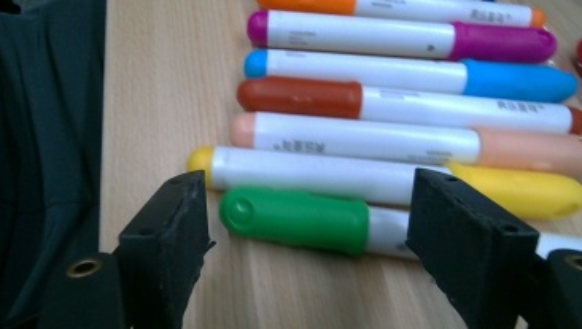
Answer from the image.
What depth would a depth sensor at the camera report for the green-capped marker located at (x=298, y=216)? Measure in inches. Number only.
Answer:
4.3
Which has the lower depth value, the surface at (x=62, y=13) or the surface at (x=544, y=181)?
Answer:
surface at (x=544, y=181)
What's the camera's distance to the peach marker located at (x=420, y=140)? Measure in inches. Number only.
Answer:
5.0
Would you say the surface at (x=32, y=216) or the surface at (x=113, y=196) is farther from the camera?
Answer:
surface at (x=32, y=216)
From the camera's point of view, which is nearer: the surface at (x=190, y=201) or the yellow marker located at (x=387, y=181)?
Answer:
surface at (x=190, y=201)
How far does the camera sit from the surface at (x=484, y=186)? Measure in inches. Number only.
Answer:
4.6
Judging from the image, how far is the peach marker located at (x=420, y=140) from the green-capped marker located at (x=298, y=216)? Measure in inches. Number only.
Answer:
2.1
